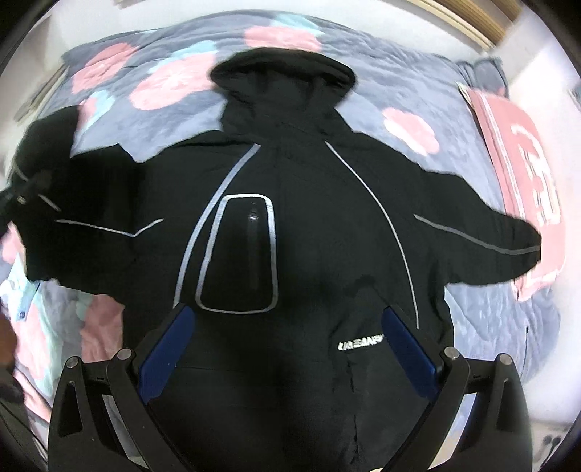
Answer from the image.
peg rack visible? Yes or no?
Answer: No
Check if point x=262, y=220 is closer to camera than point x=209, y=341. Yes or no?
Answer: No
